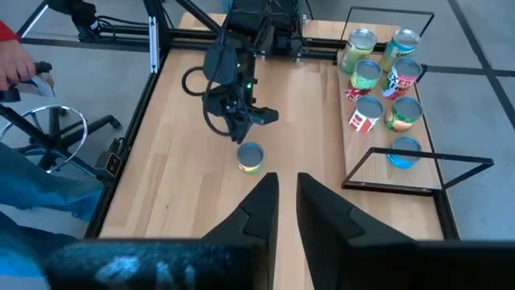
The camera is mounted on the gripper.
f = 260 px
Operator: What gripper opening do I need for the green can at (x=360, y=45) in centimeters? Format: JSON
Robot: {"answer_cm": 6.1}
Operator: How much length does the green can at (x=360, y=45) have in centimeters? Format: JSON
Robot: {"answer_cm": 11.4}
